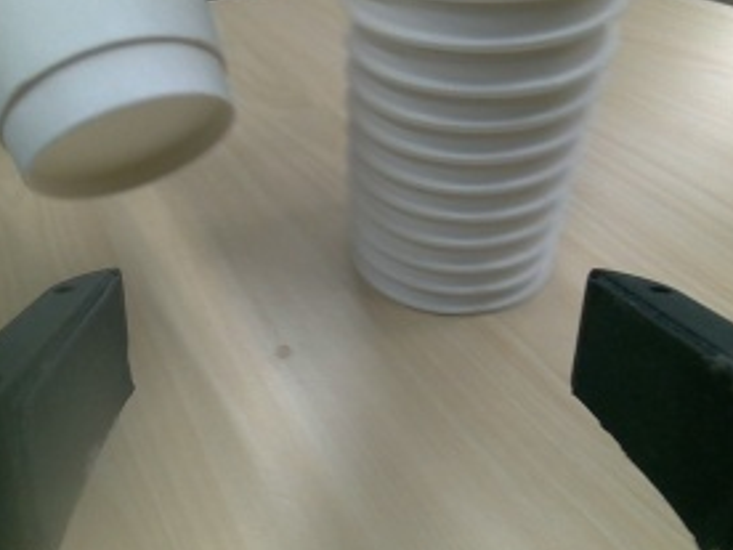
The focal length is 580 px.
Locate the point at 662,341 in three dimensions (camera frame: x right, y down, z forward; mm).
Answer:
(40, 9, 83)

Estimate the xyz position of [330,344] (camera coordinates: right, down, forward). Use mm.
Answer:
(-14, 27, 225)

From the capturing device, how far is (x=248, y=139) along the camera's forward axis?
336 mm

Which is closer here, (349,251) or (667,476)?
(667,476)

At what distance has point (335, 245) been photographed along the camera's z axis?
0.875 ft

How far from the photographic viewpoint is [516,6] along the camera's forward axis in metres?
0.157

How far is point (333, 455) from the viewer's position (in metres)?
0.191

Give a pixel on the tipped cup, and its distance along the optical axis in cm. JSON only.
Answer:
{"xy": [88, 57], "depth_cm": 12.1}

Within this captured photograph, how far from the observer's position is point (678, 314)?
85mm

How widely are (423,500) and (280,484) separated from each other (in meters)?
0.045

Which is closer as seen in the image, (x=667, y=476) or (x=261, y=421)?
(x=667, y=476)

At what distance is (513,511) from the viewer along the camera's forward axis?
180 mm

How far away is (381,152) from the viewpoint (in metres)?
0.204

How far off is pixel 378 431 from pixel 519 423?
47mm

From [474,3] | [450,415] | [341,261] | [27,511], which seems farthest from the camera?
[341,261]

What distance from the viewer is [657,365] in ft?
0.277

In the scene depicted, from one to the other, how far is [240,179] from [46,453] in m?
0.257

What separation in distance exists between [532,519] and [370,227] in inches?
4.48
